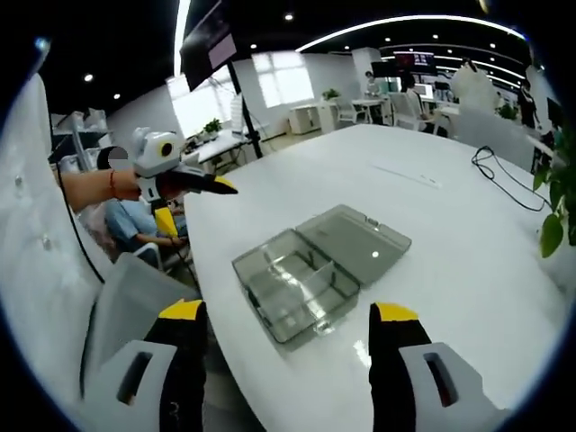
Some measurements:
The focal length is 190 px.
checking depth order, pixel (216, 269) or pixel (329, 330) nearer the camera?
Answer: Pixel (329, 330)
checking depth order, pixel (407, 112) or pixel (180, 102) nearer the camera?
Answer: Pixel (407, 112)
checking depth order, pixel (144, 114) or pixel (395, 169) nearer the camera?
Answer: Pixel (395, 169)
Please compute the straight-line distance between pixel (144, 114) and pixel (329, 330). Report lengths in mm.
Answer: Roughly 5318 mm
So how far is pixel (407, 112) from pixel (216, 269), in mm?
Answer: Roughly 2320 mm
Guess how far pixel (289, 352) is from the lens. Report lengths in mm.
Answer: Roughly 192 mm
What is the direct line distance between pixel (180, 102) and pixel (395, 169), in mm?
Answer: Roughly 4939 mm
